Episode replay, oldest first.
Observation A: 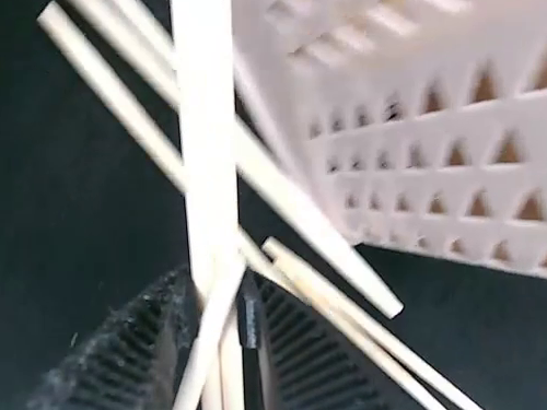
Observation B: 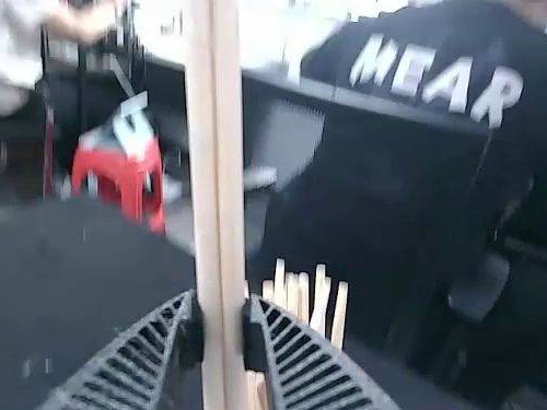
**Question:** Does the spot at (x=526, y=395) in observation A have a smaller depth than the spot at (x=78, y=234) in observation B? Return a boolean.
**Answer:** True

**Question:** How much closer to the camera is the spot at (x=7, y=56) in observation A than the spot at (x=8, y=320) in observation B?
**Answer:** 11.6 inches.

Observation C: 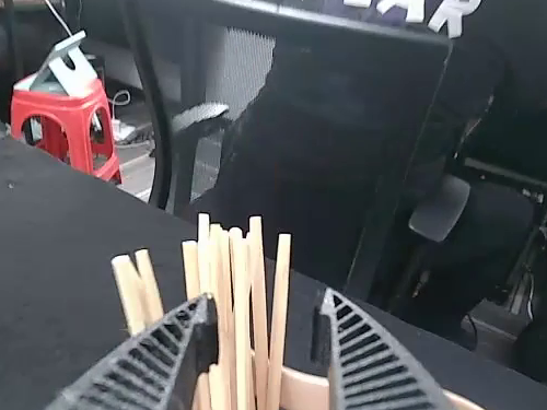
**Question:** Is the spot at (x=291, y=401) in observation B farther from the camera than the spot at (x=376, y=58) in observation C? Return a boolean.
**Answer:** False

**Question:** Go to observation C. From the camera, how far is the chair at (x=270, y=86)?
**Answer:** Approximately 25.7 inches.

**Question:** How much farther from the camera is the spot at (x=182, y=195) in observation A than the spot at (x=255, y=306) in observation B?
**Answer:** 2.8 inches.

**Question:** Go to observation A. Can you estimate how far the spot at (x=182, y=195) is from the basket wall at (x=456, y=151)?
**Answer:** Approximately 4.3 inches.

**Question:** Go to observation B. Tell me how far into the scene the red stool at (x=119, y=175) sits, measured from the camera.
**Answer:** Approximately 60.9 inches.

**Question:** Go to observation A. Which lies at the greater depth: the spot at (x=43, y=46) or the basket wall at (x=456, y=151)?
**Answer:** The spot at (x=43, y=46).

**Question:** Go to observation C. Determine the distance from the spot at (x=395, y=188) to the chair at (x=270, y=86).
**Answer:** Approximately 8.1 inches.

